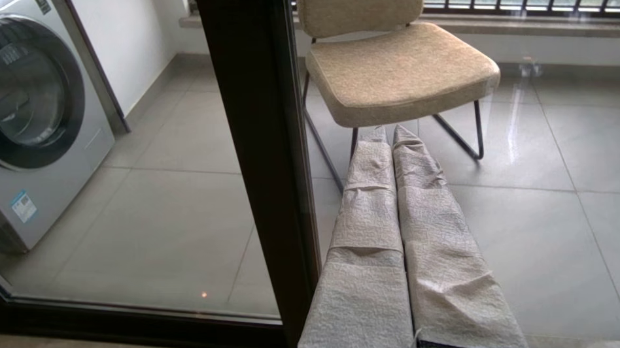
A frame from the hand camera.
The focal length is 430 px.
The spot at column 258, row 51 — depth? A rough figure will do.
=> around 0.5 m
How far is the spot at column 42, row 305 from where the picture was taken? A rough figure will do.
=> around 1.3 m
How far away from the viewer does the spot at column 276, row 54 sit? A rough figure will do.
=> around 0.5 m
